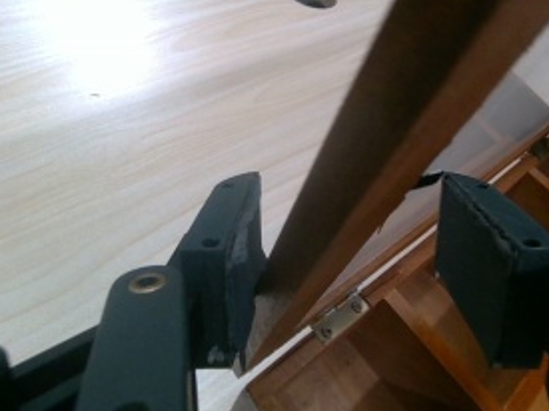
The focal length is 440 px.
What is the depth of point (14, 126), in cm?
23.5
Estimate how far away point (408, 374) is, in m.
0.186
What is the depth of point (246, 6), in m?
0.363
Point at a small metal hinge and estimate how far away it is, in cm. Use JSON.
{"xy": [346, 314], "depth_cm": 16.2}
